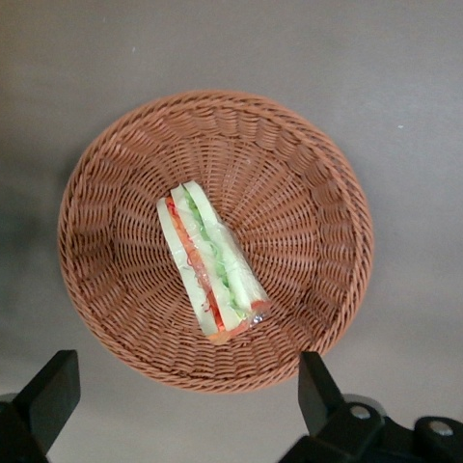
### how much do we shift the wrist sideways to center the fingers on the basket near (285, 188)
Measure in cm. Round it. Count left as positive.
-8

### From the tips of the fingers, how far is it to the sandwich near (229, 299)? Measure in cm. Round it.
13

### Along the gripper's forward direction, how far do the fingertips have left to the basket near (285, 188)? Measure in cm. Round it.
22

